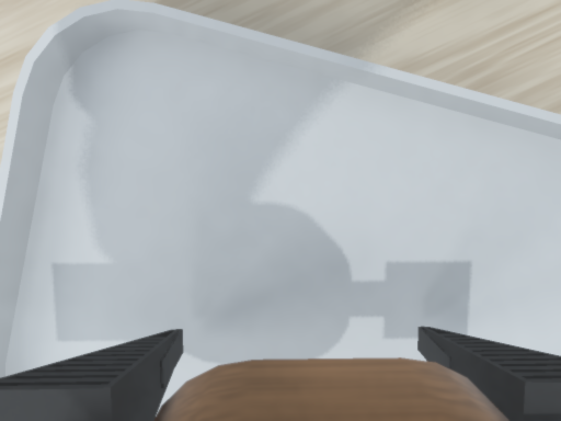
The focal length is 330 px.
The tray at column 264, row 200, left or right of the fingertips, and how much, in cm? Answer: Left: 1.4 centimetres
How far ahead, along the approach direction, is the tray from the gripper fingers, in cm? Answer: Roughly 0.8 centimetres
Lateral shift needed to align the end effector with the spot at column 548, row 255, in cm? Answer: Right: 10.2 centimetres
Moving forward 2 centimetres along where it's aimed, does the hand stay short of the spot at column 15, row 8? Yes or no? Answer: No
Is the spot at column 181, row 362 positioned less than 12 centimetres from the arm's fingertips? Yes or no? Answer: Yes
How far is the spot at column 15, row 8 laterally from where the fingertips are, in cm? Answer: Left: 10.9 centimetres
